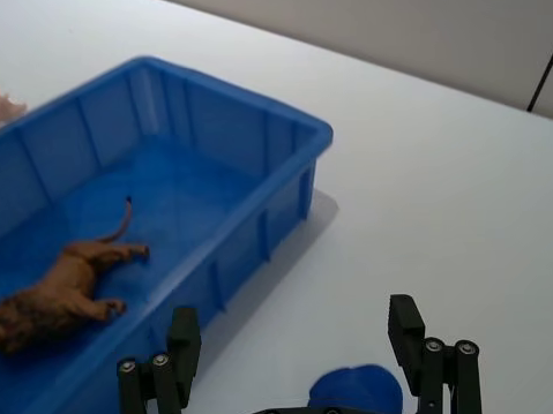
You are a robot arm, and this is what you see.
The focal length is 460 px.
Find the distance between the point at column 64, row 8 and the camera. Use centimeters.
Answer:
59.4 centimeters
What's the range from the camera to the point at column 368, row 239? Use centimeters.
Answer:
32.0 centimeters
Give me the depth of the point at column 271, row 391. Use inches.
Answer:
9.5 inches
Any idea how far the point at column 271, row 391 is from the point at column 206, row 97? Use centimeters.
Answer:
20.6 centimeters
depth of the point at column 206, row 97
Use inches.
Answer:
13.1 inches
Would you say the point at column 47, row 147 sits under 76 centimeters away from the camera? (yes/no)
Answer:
yes
